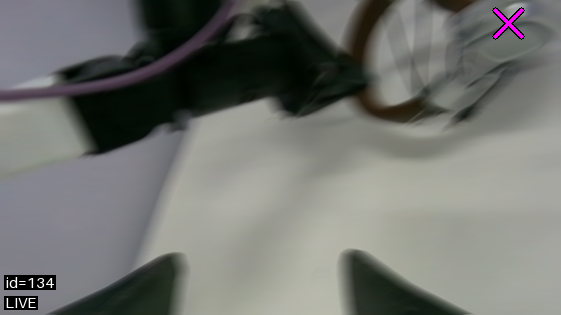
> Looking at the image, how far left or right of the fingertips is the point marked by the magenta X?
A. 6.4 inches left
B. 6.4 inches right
B
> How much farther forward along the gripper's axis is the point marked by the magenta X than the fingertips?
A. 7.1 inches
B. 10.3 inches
A
